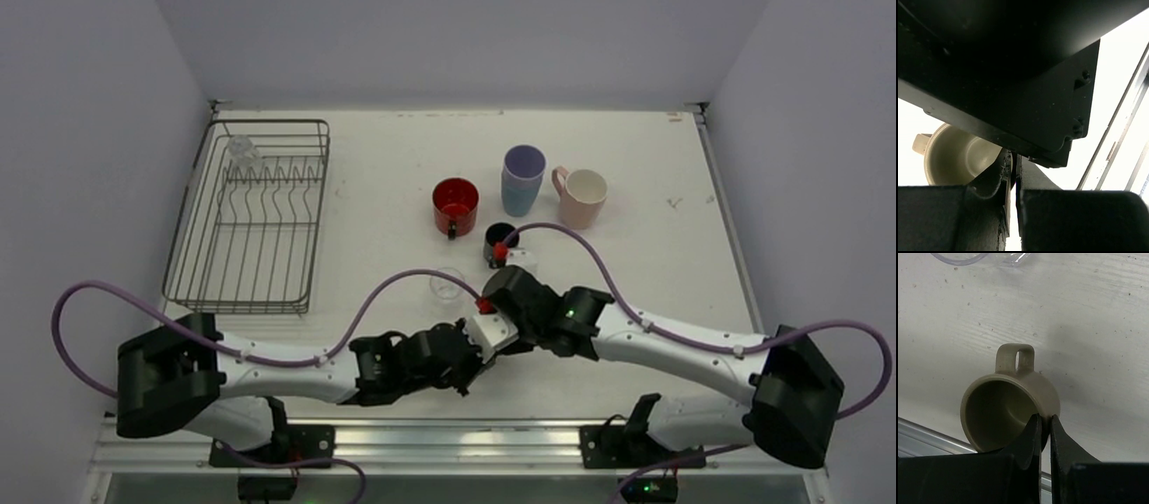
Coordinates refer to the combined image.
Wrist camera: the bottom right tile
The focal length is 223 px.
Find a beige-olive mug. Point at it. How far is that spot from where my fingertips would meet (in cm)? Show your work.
Where the fingertips would meet: at (1045, 416), depth ≈ 14.9 cm
Beige-olive mug: at (1006, 406), depth ≈ 17.5 cm
Forward = object depth − fingertip depth = 17.5 − 14.9 = 2.6 cm
Right of the fingertips ≈ -3.1 cm
Down from the fingertips ≈ -0.4 cm
Straight-line distance = √(forward² + right² + down²) = √(2.6² + (-3.1)² + (-0.4)²) = 4.1 cm
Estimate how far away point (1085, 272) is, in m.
0.175
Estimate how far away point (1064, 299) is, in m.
0.185
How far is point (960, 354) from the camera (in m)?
0.228
